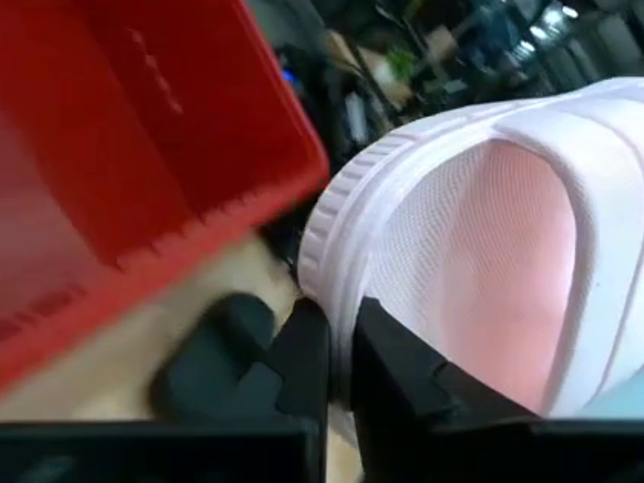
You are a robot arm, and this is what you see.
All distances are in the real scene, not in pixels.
- Please estimate how far pixel <344, 296> lies from pixel <278, 0>.
- Approximately 399.0 cm
- Please estimate how far pixel <551, 40> lies from pixel <281, 137>.
- Approximately 340.3 cm
- Please estimate how far pixel <190, 9> lies from pixel <180, 167>.
- Approximately 19.6 cm
- What is the depth value of pixel <281, 137>?
- Approximately 60.2 cm
- Which object, pixel <180, 167> or pixel <278, 0>, has more distance to the camera?
- Pixel <278, 0>
- Please report how much more distance separates the camera from pixel <529, 34> than from pixel <190, 9>.
- Approximately 279.7 cm
- Pixel <551, 40> is how far from the camera?
- Approximately 336.2 cm
